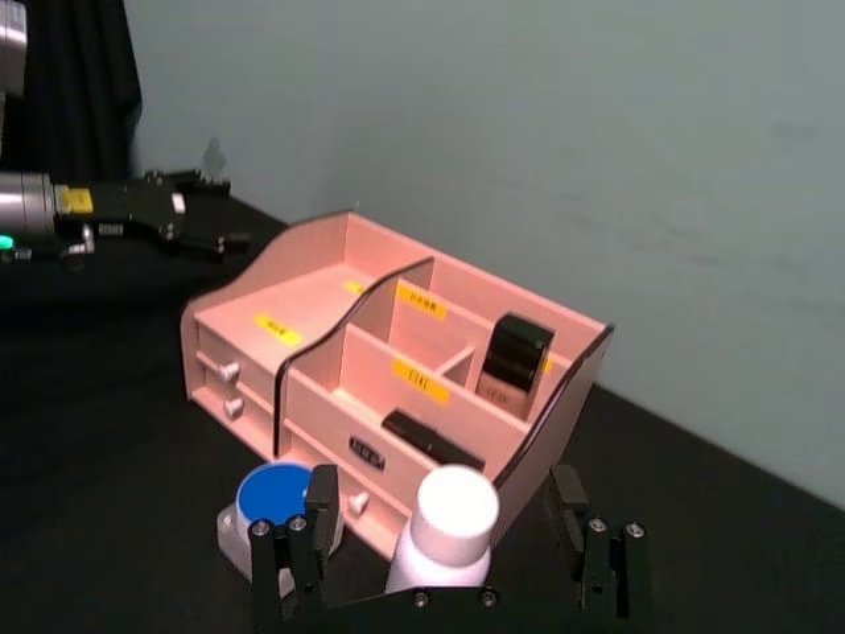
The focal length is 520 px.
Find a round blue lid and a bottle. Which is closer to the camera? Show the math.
Round blue lid: pixel (271, 494), depth ≈ 31.3 cm
Bottle: pixel (444, 540), depth ≈ 21.2 cm
Compare the depths: 21.2 < 31.3
Closer to the camera: bottle
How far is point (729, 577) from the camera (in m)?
0.38
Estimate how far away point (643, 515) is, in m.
0.42
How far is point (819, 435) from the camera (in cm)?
47.0
